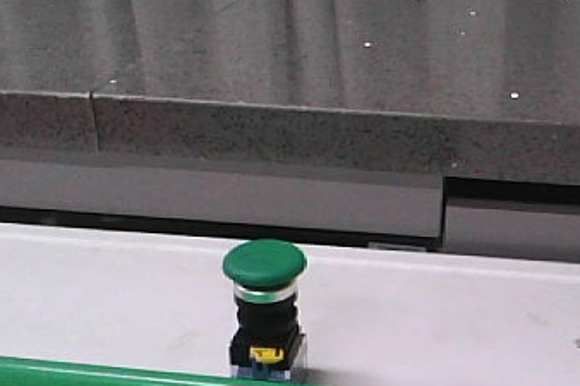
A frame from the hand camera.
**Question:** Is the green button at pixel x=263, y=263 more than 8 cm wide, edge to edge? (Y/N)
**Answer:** N.

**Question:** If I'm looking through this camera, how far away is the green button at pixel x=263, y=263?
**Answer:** 387 mm.

